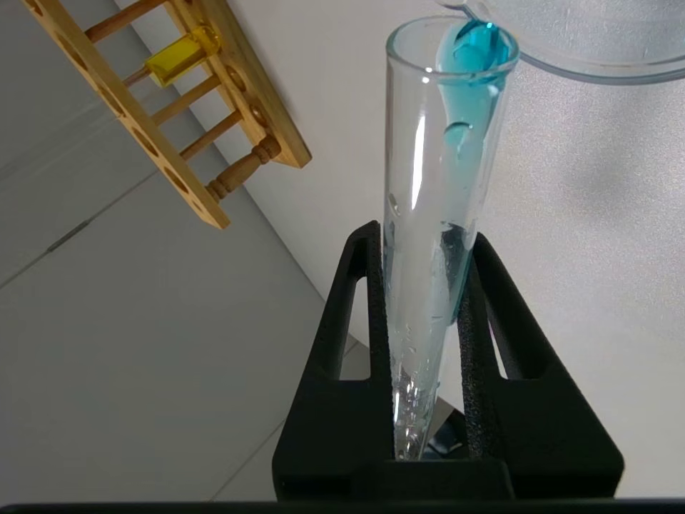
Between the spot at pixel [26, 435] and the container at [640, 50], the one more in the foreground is the container at [640, 50].
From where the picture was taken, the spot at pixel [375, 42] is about 20.6 centimeters away.
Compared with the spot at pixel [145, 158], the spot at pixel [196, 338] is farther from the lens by 10.3 centimeters.
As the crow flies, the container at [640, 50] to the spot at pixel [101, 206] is 49.4 centimeters.
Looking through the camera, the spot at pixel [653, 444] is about 26.9 centimeters away.
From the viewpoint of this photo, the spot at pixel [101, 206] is 49.0 centimeters away.
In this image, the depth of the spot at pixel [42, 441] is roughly 52.9 centimeters.
